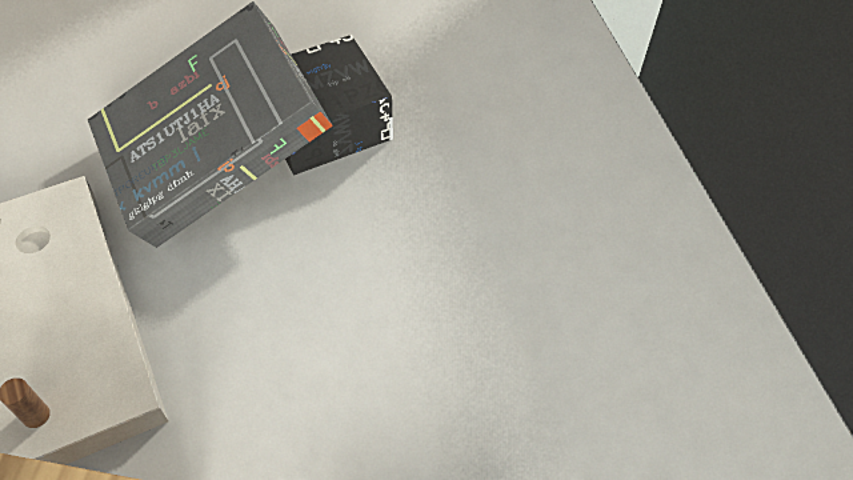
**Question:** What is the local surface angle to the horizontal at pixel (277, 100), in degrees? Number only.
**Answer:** 23

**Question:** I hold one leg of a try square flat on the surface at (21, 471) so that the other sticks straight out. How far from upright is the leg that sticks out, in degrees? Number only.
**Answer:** 0

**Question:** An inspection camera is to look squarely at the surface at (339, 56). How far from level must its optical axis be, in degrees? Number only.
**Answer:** 90

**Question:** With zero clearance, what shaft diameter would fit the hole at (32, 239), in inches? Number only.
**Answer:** 0.6

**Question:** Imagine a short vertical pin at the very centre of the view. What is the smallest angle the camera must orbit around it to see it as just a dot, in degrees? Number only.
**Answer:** 35

